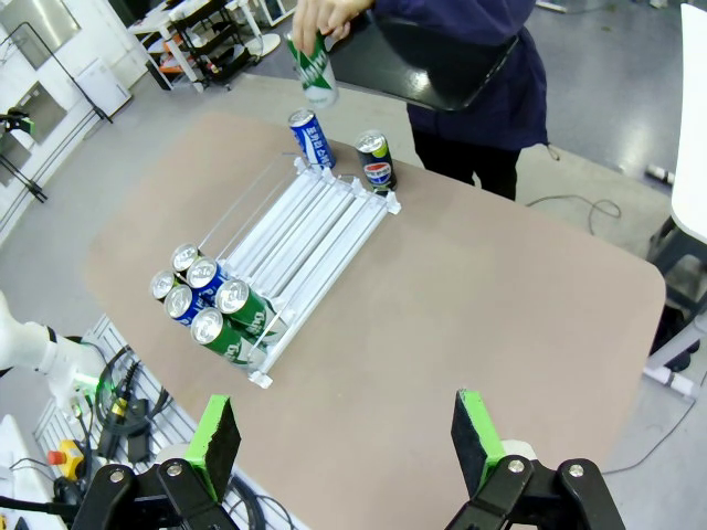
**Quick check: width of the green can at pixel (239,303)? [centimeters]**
4.9

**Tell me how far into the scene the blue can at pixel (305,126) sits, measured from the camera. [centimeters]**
68.0

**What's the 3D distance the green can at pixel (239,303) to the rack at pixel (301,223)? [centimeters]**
25.5

